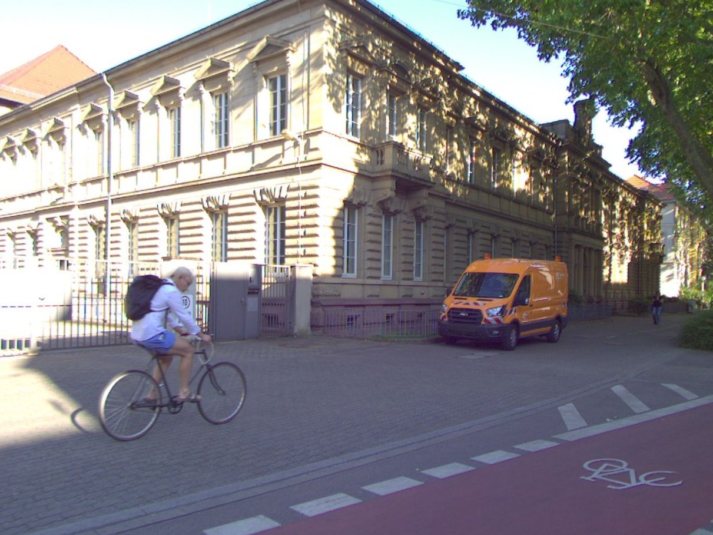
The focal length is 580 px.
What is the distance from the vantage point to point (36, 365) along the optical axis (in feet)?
31.8

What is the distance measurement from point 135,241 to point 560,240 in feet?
79.2

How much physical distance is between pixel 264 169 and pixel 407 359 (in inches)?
354

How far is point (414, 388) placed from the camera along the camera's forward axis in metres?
9.19

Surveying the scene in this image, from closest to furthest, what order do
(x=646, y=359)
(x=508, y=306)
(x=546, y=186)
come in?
(x=646, y=359)
(x=508, y=306)
(x=546, y=186)

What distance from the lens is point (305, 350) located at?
43.6ft

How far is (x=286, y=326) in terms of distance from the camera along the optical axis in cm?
1697

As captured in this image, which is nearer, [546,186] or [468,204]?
[468,204]

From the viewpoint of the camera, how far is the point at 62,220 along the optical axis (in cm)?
2726

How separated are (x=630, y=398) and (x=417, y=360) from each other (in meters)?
4.67

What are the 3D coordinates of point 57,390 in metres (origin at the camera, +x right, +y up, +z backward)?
(-4.16, -1.65, -7.88)

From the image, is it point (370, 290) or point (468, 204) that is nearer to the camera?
point (370, 290)

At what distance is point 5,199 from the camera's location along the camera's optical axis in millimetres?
31171

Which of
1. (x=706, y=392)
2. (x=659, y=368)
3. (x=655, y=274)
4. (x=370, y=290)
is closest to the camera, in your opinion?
(x=706, y=392)

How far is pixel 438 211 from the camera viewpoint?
23229 mm

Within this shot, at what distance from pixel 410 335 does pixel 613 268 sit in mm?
33111

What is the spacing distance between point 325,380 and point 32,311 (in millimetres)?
6180

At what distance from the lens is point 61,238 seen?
28.0 m

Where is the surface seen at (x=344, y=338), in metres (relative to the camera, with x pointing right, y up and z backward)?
(-0.36, -1.91, -16.18)

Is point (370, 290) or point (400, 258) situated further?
point (400, 258)

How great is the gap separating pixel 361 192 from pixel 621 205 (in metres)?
36.0

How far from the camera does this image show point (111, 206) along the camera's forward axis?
971 inches

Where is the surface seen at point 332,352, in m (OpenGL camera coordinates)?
(-0.54, -1.86, -13.24)
